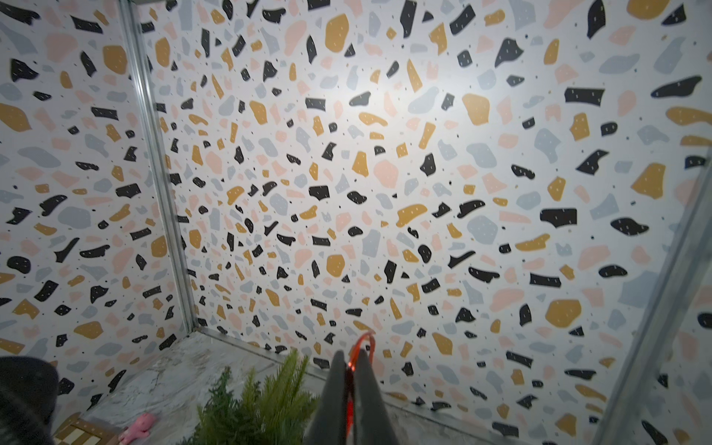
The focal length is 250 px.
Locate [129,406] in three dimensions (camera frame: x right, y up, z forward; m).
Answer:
(-0.574, -0.449, 0.647)

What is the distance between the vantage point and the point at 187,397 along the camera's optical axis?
67.1cm

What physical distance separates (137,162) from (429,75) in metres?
0.824

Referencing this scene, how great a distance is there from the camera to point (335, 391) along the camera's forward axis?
0.072 meters

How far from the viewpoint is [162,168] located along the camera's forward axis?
776 mm

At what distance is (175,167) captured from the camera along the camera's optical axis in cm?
77.3

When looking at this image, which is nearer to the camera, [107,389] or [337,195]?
[337,195]

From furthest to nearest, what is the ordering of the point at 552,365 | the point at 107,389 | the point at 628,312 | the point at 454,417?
the point at 107,389
the point at 454,417
the point at 552,365
the point at 628,312

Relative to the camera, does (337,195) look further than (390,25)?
Yes

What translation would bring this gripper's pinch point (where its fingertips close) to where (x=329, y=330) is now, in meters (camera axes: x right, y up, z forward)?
(-0.062, -0.252, 0.639)

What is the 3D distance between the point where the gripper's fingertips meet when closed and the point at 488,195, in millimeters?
503

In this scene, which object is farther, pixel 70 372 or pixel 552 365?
pixel 70 372

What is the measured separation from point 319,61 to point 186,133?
0.452 m

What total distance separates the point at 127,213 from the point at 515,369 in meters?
1.087

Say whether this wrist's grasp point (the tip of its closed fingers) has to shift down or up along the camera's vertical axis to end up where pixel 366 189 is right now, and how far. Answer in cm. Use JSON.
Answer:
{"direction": "up", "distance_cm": 12.0}

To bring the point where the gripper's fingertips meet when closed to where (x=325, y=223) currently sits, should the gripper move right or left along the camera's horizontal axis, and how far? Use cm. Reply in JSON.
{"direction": "left", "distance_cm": 6.5}

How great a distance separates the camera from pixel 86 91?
61.6cm

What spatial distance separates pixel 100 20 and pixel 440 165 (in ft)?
2.935

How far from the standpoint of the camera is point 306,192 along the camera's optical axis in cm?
64.9

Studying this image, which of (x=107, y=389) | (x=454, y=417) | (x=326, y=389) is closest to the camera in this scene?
(x=326, y=389)

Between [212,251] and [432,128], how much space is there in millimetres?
747

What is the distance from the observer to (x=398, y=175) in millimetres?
557

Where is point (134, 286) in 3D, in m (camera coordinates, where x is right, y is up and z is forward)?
(-0.660, -0.186, 0.763)

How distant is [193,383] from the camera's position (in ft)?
2.322

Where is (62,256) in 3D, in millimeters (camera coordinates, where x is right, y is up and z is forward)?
(-709, -83, 614)

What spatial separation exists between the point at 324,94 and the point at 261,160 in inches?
9.32

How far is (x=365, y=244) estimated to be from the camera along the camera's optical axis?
2.057ft
